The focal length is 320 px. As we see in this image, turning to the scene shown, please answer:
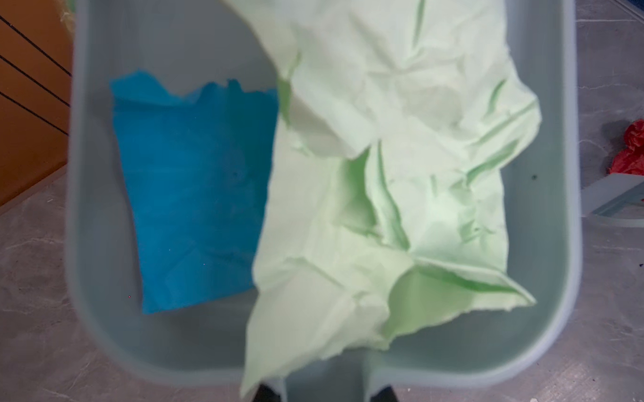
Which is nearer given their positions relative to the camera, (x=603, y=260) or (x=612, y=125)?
(x=603, y=260)

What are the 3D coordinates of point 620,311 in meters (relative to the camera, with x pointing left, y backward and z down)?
(-0.334, -0.358, 0.114)

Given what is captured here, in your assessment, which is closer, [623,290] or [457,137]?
[457,137]

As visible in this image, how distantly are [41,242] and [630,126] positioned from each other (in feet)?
2.65

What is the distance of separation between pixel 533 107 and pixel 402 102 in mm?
35

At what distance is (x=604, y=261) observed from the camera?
0.37 meters

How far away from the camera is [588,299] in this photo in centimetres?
36.5

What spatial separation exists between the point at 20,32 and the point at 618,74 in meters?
0.77

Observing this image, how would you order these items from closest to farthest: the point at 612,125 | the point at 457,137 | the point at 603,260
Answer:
the point at 457,137
the point at 603,260
the point at 612,125

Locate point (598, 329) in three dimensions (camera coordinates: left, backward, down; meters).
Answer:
(-0.306, -0.356, 0.131)

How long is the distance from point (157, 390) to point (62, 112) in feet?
1.27

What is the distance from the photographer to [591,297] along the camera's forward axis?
36.5 cm

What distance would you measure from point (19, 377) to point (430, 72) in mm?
589

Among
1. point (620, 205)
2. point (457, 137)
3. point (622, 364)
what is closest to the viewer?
point (457, 137)

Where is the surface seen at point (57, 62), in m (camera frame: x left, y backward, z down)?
(0.344, -0.409, -0.170)

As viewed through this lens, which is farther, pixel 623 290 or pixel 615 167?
pixel 615 167

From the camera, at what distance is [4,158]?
1.529ft

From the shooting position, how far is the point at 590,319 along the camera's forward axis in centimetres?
35.9

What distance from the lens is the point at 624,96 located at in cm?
42.7

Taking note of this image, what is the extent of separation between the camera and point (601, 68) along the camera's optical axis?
0.44 metres

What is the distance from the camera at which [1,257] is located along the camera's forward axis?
471 millimetres

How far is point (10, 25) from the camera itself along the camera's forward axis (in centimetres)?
35.4

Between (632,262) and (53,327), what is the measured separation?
2.372ft
